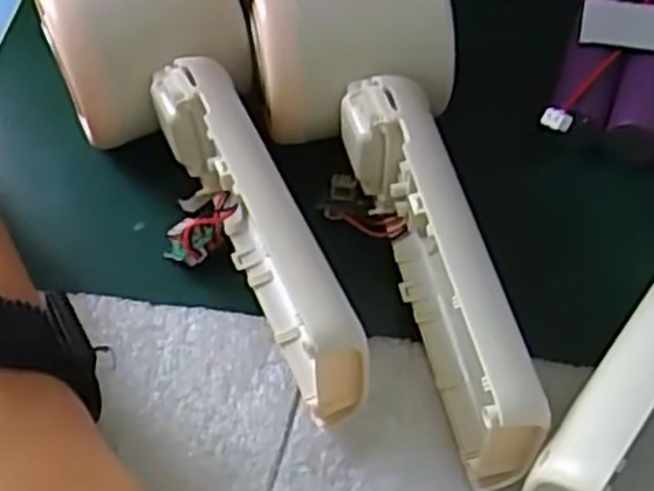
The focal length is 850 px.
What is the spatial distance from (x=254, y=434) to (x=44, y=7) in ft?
0.458

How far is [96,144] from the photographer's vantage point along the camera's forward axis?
272mm

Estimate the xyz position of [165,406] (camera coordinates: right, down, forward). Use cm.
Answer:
(-4.2, 4.1, 21.8)

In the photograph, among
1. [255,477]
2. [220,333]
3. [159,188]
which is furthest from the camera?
[159,188]

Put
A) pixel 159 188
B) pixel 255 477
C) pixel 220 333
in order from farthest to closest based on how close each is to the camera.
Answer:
pixel 159 188, pixel 220 333, pixel 255 477

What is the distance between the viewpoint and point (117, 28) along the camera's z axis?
0.253 m

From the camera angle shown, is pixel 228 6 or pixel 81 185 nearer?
pixel 228 6

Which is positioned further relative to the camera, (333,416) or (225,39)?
(225,39)

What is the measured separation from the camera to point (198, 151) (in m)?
0.237

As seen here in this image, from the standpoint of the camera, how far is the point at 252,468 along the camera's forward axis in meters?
0.209

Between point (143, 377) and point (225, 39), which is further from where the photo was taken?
point (225, 39)

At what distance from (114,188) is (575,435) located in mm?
163

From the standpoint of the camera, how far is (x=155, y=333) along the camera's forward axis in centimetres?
23.2

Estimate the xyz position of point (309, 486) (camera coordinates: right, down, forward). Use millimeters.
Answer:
(-4, 58, 206)

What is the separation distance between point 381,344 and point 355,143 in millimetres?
55

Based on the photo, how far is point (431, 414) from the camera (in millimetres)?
217

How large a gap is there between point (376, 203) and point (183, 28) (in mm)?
76

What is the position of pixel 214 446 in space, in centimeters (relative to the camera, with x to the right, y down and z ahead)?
(-2.8, 5.0, 21.2)

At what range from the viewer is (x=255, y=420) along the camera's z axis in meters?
0.216

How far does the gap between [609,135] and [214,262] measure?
12.7 cm

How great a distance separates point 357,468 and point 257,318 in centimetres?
5.0

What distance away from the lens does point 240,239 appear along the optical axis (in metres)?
0.242

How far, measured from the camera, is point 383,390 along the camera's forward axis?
222 mm
